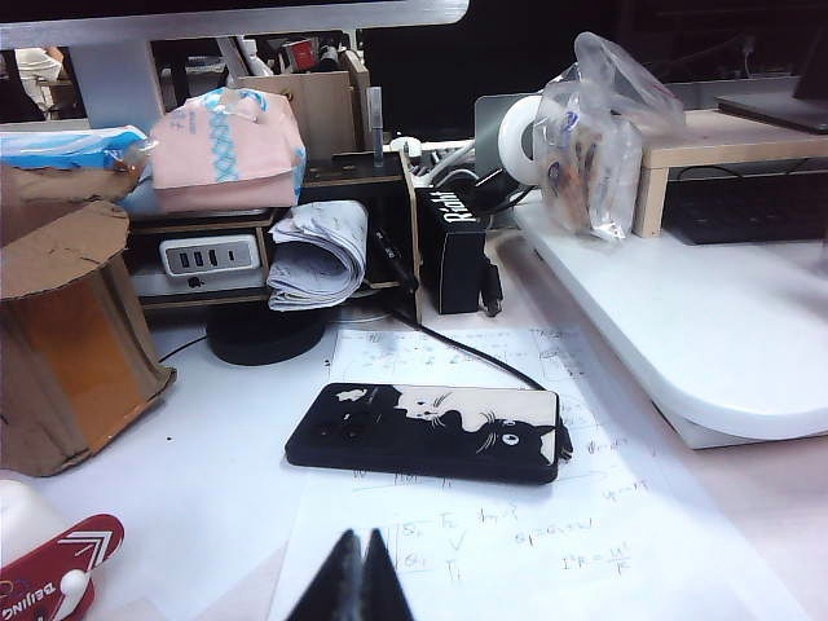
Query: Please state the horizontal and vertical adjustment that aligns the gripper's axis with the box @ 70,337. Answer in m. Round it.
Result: left: 0.21 m, down: 0.12 m
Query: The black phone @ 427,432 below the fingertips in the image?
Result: no
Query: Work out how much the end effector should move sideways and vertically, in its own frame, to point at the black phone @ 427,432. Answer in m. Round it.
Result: right: 0.01 m, down: 0.18 m
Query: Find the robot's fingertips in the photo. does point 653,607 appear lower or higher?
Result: lower
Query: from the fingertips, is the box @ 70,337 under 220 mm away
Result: no
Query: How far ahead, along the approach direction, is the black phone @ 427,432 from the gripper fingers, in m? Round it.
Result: 0.21 m
